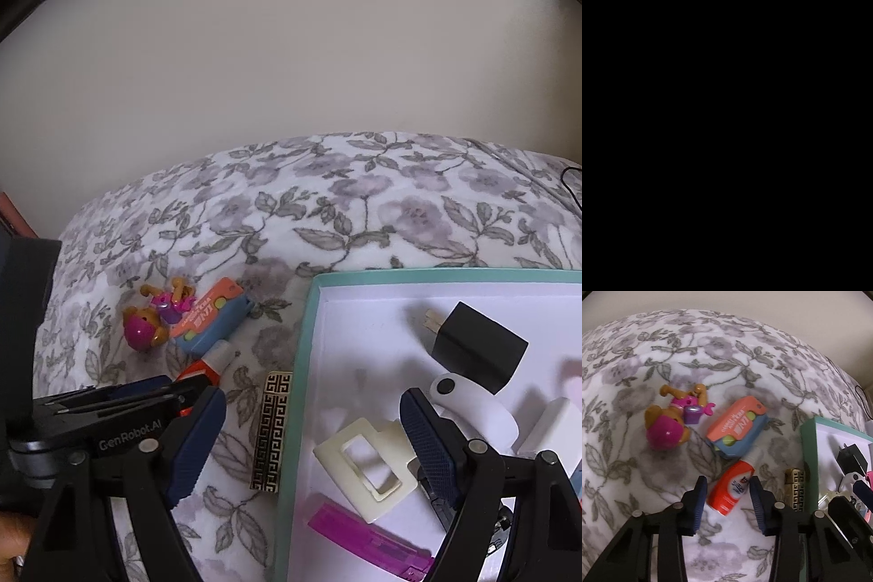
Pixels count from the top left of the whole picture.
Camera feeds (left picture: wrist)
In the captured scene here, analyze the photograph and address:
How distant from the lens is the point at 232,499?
0.459 feet

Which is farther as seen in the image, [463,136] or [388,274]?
[463,136]

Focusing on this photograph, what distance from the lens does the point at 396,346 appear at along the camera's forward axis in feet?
0.553

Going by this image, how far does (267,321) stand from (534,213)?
29.4 cm

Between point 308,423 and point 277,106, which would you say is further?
point 277,106

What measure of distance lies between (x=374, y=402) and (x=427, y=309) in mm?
75

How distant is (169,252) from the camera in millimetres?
307

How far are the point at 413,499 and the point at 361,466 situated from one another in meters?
0.038

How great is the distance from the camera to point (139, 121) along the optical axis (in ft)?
1.447

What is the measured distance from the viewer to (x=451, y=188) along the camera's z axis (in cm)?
24.2

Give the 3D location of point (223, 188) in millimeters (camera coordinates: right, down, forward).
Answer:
(-95, -144, 360)

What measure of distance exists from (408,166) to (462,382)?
0.266 meters

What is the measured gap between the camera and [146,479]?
2.13 inches

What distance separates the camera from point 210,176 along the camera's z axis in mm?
402

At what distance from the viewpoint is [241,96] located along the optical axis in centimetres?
37.4

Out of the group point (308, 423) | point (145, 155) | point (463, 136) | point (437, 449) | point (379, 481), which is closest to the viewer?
point (437, 449)

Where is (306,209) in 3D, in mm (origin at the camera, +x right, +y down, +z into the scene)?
(15, -84, 276)
